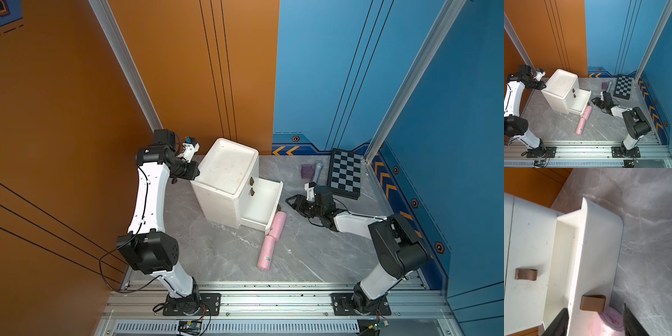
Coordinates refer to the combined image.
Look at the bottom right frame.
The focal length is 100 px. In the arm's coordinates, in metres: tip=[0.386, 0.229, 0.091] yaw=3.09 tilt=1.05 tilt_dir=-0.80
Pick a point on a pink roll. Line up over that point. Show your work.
Pink roll: at (609, 323)
Going straight down, the gripper lands at: (638, 300)
Offset right in the image ~ -0.026 m
Offset up in the image ~ -0.028 m
Image right, in the arm's axes = (cos(yaw), sin(yaw)) = (cos(3.09), sin(3.09)) = (-0.999, 0.052)
Image up, in the arm's axes = (-sin(yaw), cos(yaw)) = (-0.052, -0.999)
Move = offset right * image right + offset up * image up = -0.026 * (-0.999, 0.052) + (-0.028) * (-0.052, -0.999) = (0.027, 0.027) m
Goal = tip + move = (0.386, 0.229) + (0.027, 0.027) = (0.413, 0.256) m
Distance to move = sqrt(0.027**2 + 0.027**2) = 0.038 m
Lined up already (within 0.02 m)? 0.038 >= 0.02, so no
